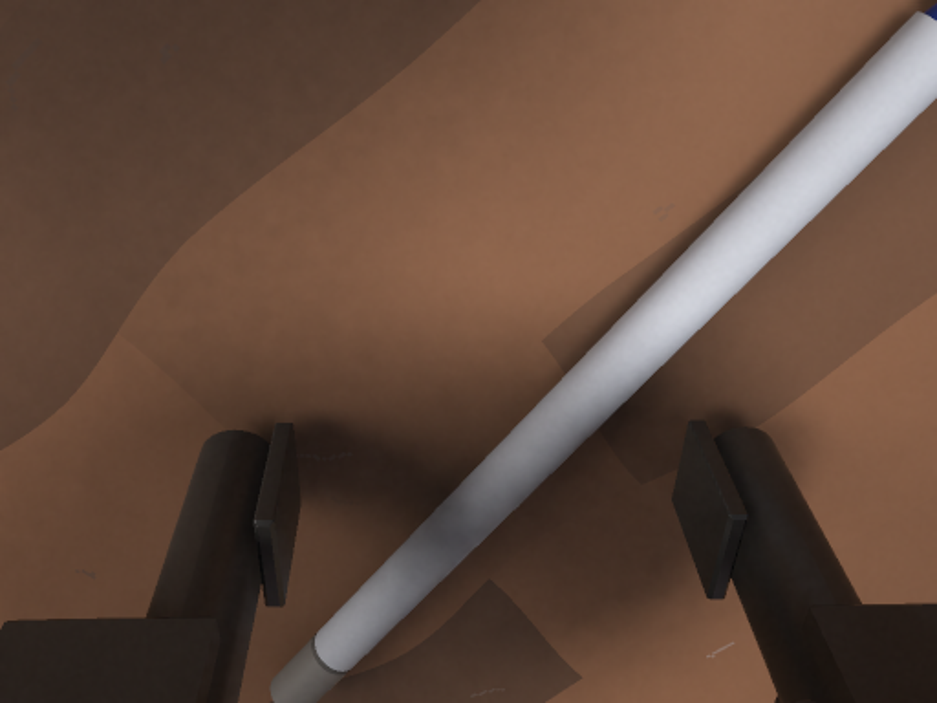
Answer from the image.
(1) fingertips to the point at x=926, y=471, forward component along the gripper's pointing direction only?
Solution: Approximately 0.5 cm.
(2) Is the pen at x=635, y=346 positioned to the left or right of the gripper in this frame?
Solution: Pretty sure it's right.
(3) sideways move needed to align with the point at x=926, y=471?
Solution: Should be 6.6 cm right.
